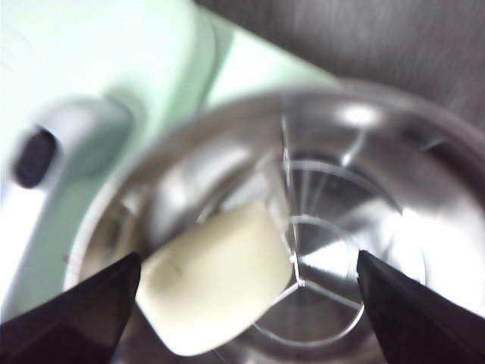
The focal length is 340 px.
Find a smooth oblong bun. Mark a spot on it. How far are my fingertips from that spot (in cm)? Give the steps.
Where the fingertips would meet: at (251, 263), depth ~ 12.3 cm
Smooth oblong bun: at (215, 277), depth ~ 11.8 cm
Forward = object depth - fingertip depth = 11.8 - 12.3 = -0.5 cm
Right of the fingertips ~ -1.2 cm
Down from the fingertips ~ 0.4 cm
Straight-line distance = sqrt(forward**2 + right**2 + down**2) = sqrt((-0.5)**2 + (-1.2)**2 + 0.4**2) = 1.4 cm
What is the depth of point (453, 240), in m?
0.121
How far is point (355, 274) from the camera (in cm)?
15.9
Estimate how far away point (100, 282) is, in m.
0.098
